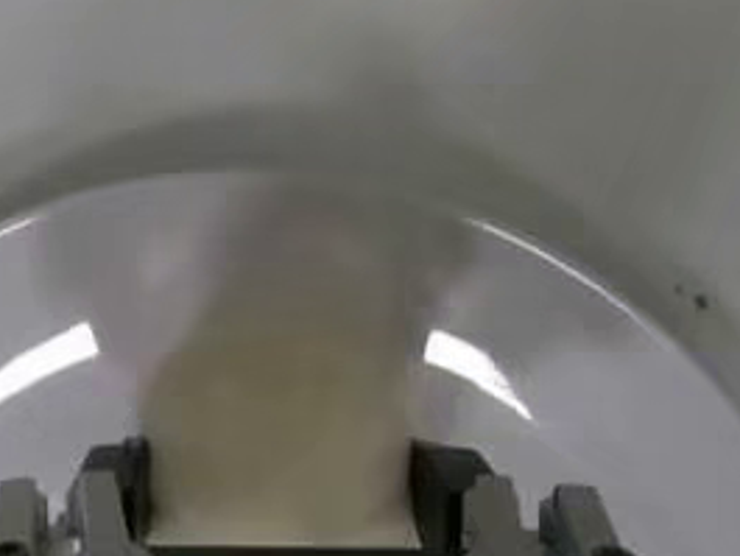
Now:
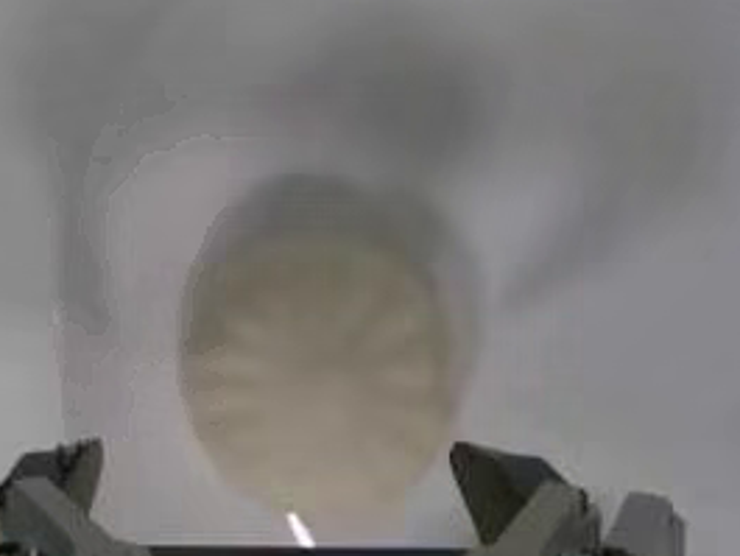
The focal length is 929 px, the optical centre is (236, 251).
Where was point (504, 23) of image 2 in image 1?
[164, 401]
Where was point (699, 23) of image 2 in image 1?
[373, 404]
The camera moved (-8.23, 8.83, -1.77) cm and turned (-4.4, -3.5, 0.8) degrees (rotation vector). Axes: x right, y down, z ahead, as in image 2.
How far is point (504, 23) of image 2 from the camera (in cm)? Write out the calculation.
Same point in image 1: (164, 401)
Lens distortion: small
With the camera's turn undone = (164, 401) rotated by (4.4, 3.5, -0.8) degrees = (223, 329)
Disparity in y = 329 - 23 = 306 px
Pixels from centre = 329 - 251 = 78 px
Depth = (focal length · move down - pixels from centre · move ahead) / disparity = (929 · 8.83 - 78 · (-1.77)) / 306 = (8203.07 - (-138.06)) / 306 = 8341.13 / 306 = 27.3 cm
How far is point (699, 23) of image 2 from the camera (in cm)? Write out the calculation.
Same point in image 1: (373, 404)
Lens distortion: small
With the camera's turn undone = (373, 404) rotated by (4.4, 3.5, -0.8) degrees = (432, 330)
Disparity in y = 330 - 23 = 307 px
Pixels from centre = 330 - 251 = 79 px
Depth = (focal length · move down - pixels from centre · move ahead) / disparity = (929 · 8.83 - 79 · (-1.77)) / 307 = (8203.07 - (-139.83)) / 307 = 8342.9 / 307 = 27.2 cm
